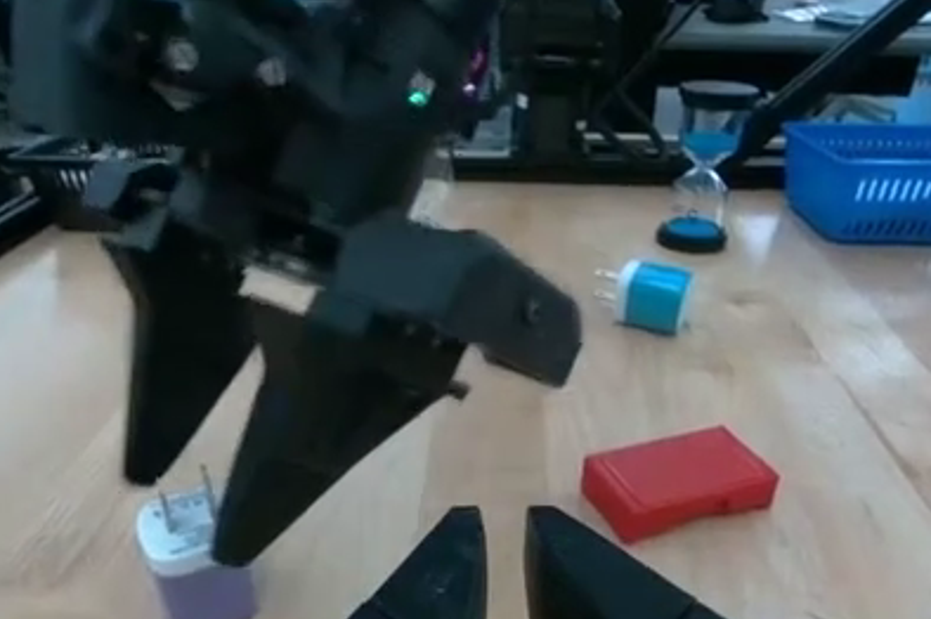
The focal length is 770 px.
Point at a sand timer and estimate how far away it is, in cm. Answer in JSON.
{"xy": [717, 98], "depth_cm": 45.8}
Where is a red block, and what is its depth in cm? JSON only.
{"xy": [665, 483], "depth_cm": 26.7}
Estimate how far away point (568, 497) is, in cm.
28.6
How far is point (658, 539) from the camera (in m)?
0.266
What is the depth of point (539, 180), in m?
0.623
